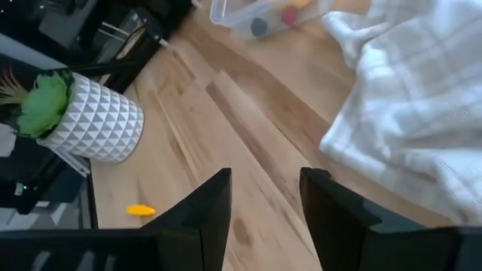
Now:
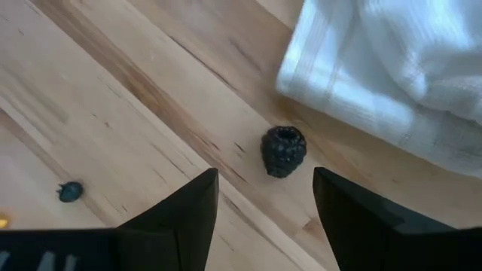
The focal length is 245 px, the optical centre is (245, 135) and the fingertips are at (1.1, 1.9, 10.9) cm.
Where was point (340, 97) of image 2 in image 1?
[348, 155]
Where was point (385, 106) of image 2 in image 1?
[371, 161]
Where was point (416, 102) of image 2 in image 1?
[387, 160]
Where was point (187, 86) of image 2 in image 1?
[276, 147]
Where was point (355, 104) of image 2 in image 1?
[355, 159]
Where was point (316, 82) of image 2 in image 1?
[337, 147]
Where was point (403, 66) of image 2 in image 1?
[377, 142]
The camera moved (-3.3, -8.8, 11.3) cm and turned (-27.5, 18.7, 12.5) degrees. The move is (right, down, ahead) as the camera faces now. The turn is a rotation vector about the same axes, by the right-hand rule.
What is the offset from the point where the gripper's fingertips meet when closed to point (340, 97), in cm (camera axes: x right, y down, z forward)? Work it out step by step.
Match in image 1: (348, 155)
Lens distortion: small
Corrected for the turn = (348, 155) rotated by (27.5, -18.7, -12.5) degrees = (256, 20)
Parallax in x = 256 - 340 = -84 px
Pixels from centre = 256 - 245 = 11 px
Depth = (focal length * move right - pixels from centre * move ahead) / parallax = (245 * (-3.3) - 11 * 11.3) / (-84) = (-808.5 - 124.3) / (-84) = -932.8 / (-84) = 11.1 cm
Right of the camera = (x - centre x) * depth / focal length = (340 - 245) * 11.1 / 245 = 4.3 cm
Down from the camera = (y - centre y) * depth / focal length = (97 - 135) * 11.1 / 245 = -1.7 cm
From the fingertips = (right, down, depth) - fingertips = (4.3, -1.7, 11.1) - (1.1, 1.9, 10.9) = (3.2, -3.6, 0.2) cm
Is that point where the fingertips would close? no
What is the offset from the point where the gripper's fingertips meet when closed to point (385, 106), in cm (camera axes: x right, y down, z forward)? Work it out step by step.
Match in image 1: (371, 161)
Lens distortion: small
Corrected for the turn = (371, 161) rotated by (27.5, -18.7, -12.5) degrees = (277, 23)
Parallax in x = 277 - 385 = -108 px
Pixels from centre = 277 - 245 = 32 px
Depth = (focal length * move right - pixels from centre * move ahead) / parallax = (245 * (-3.3) - 32 * 11.3) / (-108) = (-808.5 - 361.6) / (-108) = -1170.1 / (-108) = 10.8 cm
Right of the camera = (x - centre x) * depth / focal length = (385 - 245) * 10.8 / 245 = 6.2 cm
Down from the camera = (y - centre y) * depth / focal length = (106 - 135) * 10.8 / 245 = -1.3 cm
From the fingertips = (right, down, depth) - fingertips = (6.2, -1.3, 10.8) - (1.1, 1.9, 10.9) = (5.1, -3.2, -0.1) cm
Is that point where the fingertips would close? no
